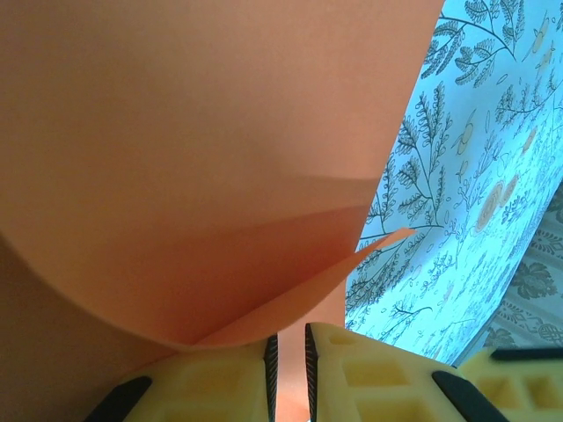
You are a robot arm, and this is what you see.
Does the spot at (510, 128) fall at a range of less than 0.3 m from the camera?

Yes.

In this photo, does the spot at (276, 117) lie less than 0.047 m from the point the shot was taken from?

No.

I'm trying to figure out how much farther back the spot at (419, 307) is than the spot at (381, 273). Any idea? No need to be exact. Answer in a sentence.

Compared with the spot at (381, 273), the spot at (419, 307) is farther from the lens by 0.06 m.

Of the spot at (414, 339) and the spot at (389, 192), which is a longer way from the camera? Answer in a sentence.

Given the spot at (414, 339) and the spot at (389, 192), the farther one from the lens is the spot at (414, 339).

